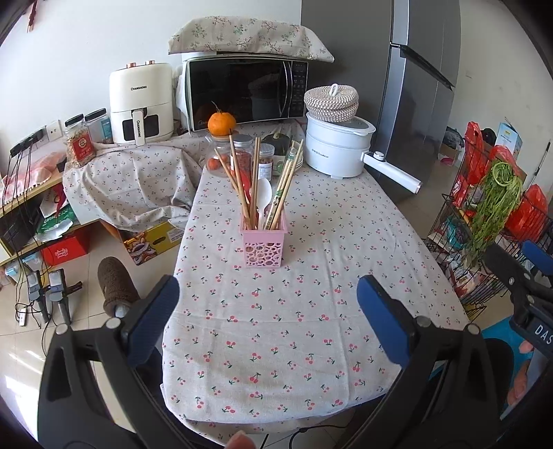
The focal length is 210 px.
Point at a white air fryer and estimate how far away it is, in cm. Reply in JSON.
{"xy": [141, 91], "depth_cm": 49.4}
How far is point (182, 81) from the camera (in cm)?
54.6
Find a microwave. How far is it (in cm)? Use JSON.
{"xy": [258, 88], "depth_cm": 64.3}
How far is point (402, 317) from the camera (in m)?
0.069
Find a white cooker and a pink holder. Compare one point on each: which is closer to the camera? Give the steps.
White cooker: pixel (337, 149), depth ≈ 59.0 cm
Pink holder: pixel (263, 245), depth ≈ 36.2 cm
Compare the depths: 36.2 < 59.0
Closer: pink holder
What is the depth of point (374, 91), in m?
0.625
